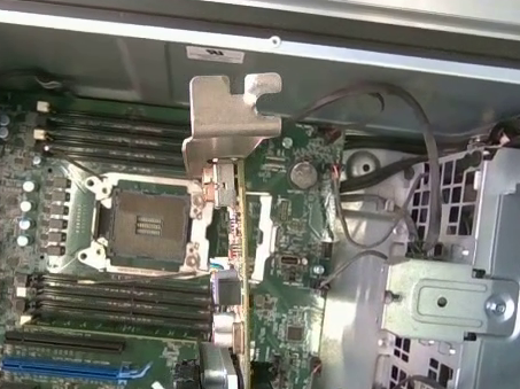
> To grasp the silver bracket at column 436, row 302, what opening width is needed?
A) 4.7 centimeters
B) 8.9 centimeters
A
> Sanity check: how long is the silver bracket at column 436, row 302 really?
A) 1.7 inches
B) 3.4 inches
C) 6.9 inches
B
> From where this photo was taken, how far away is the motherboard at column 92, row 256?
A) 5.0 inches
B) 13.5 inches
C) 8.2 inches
B
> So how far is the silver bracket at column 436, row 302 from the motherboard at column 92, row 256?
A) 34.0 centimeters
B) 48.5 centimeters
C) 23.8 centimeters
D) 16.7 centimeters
C
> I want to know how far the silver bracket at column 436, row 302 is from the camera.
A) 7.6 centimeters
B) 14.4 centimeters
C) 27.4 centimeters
C
